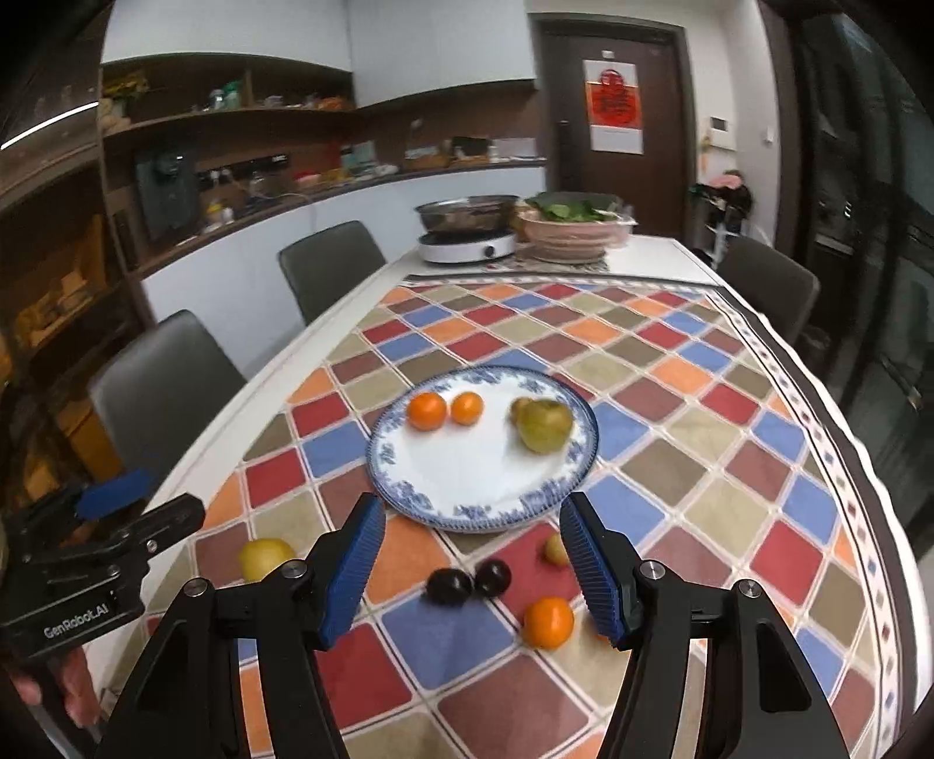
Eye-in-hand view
Lit by the same flash from equal distance, which of the blue-and-white plate at (455, 478) or the bigger orange at (426, 412) would block more of the light?
Answer: the blue-and-white plate
Centered and lined up on top of the blue-and-white plate at (455, 478), would the bigger orange at (426, 412) extend past both ends of it?
Answer: no
